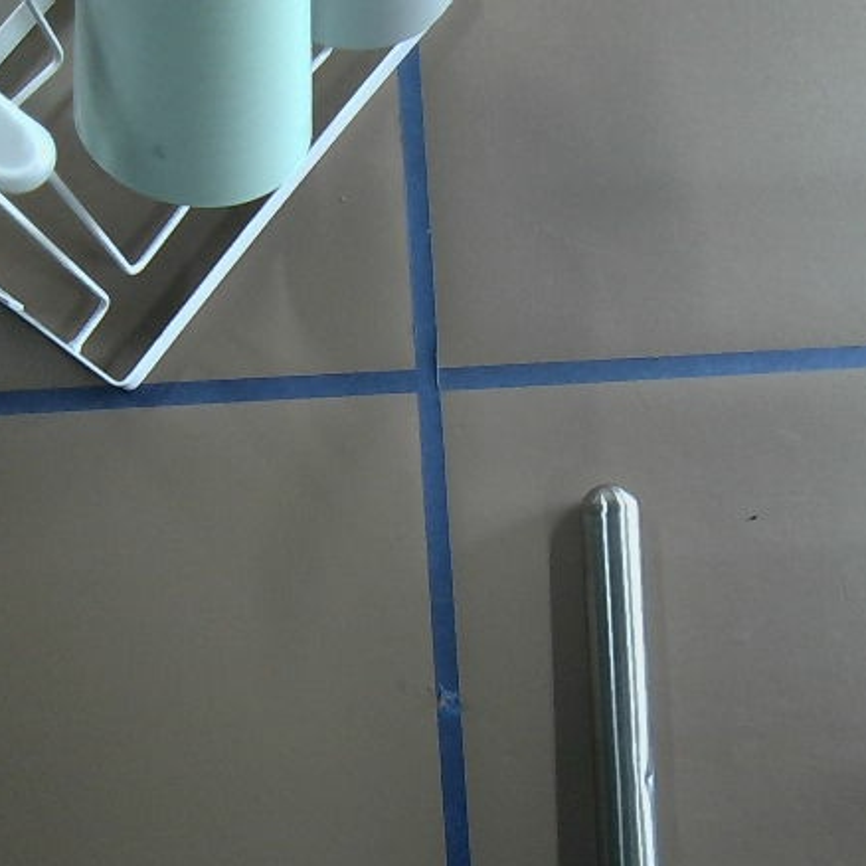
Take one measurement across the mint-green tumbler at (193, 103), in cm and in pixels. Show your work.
Physical size ≈ 7.0 cm
Endpoints: (76, 103), (311, 103)
Apparent size = 311 - 76 = 235 px
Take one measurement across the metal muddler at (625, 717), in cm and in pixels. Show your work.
Physical size ≈ 2.1 cm
Endpoints: (594, 719), (647, 717)
Apparent size = √((647 - 594)² + (719 - 717)²) = 53 px
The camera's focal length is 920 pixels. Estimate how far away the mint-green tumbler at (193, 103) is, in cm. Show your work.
Depth = focal length × physical size / apparent size = 920 × 7.0 / 235 = 27.4 cm
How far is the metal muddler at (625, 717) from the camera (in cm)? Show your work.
Depth = focal length × physical size / apparent size = 920 × 2.1 / 53 = 36.5 cm
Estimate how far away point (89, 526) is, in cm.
37.3
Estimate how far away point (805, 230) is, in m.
0.40
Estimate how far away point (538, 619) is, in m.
0.38
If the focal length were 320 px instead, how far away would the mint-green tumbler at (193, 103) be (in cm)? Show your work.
Depth = focal length × physical size / apparent size = 320 × 7.0 / 235 = 9.5 cm
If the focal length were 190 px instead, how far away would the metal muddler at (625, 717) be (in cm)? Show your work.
Depth = focal length × physical size / apparent size = 190 × 2.1 / 53 = 7.5 cm
